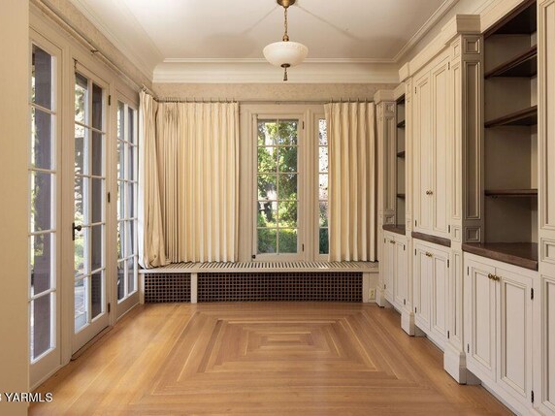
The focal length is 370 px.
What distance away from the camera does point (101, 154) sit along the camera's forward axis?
3.26m

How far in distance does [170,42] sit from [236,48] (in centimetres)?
68

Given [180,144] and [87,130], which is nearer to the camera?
[87,130]

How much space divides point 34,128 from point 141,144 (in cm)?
175

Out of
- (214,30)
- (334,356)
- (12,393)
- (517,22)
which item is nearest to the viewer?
(12,393)

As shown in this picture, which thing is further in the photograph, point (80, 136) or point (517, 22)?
point (80, 136)

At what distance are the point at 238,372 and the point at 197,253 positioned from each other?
7.04 feet

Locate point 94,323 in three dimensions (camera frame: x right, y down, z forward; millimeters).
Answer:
(-1563, 986, 3159)

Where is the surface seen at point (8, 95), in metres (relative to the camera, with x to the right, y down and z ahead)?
(-0.82, -0.34, 1.12)

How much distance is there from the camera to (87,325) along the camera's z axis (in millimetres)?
3040

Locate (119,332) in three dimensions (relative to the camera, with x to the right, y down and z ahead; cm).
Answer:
(-143, 112, 335)

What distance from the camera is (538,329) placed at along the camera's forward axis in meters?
1.79

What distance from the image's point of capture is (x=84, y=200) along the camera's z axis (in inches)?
117

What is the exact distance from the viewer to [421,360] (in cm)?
281

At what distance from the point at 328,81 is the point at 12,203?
158 inches

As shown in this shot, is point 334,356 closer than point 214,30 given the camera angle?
Yes

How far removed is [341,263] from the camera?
14.6ft

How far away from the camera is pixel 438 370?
8.65ft

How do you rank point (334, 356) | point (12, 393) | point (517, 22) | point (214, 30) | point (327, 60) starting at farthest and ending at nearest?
point (327, 60) > point (214, 30) > point (334, 356) > point (517, 22) > point (12, 393)

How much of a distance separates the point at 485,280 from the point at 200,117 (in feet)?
11.4

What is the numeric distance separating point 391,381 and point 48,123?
9.42 feet

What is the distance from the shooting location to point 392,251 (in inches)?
153

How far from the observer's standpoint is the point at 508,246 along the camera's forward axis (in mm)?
2308
